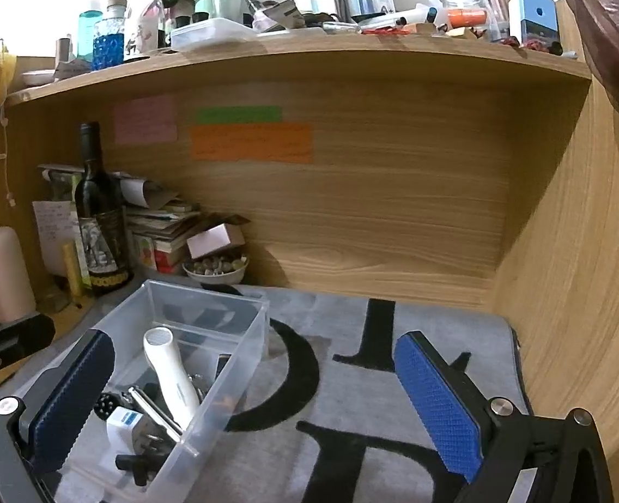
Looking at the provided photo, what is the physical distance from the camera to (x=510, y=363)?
35.4 cm

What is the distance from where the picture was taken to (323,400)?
33.1cm

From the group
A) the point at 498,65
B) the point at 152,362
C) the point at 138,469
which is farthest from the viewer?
the point at 152,362

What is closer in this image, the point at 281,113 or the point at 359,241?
the point at 281,113

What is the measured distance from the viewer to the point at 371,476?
24.3cm

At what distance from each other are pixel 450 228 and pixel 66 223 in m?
0.635

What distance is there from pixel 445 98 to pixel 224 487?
53.5 centimetres

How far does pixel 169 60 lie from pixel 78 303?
0.418 m

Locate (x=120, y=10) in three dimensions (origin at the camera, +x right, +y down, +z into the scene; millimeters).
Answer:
(-236, -323, 308)

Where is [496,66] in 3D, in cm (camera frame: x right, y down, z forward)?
(18.5, -16.9, 24.8)

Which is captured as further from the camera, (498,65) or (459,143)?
(459,143)

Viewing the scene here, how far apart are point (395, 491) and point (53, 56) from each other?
803 mm

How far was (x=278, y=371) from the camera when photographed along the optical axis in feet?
1.212

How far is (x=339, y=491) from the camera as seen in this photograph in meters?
0.229

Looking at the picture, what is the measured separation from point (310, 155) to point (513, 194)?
1.057ft

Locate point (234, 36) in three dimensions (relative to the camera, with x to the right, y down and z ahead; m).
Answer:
(-0.060, -0.193, 0.251)

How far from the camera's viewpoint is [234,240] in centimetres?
52.4

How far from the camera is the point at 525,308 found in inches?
14.60

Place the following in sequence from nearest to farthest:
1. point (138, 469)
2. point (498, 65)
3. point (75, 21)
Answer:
1. point (138, 469)
2. point (498, 65)
3. point (75, 21)

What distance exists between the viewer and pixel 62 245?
1.497 feet

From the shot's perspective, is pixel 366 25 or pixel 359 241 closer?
pixel 366 25

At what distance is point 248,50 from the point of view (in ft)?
0.861

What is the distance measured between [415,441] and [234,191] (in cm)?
45.8
